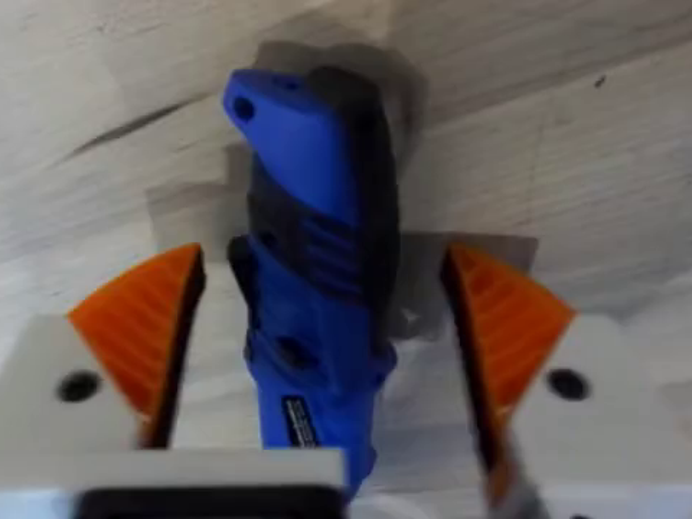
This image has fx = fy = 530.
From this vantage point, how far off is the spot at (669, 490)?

9.6 cm

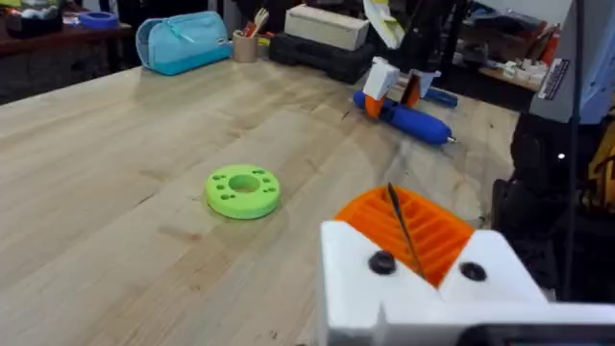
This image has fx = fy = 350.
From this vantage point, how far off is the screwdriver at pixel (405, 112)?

61.2 cm

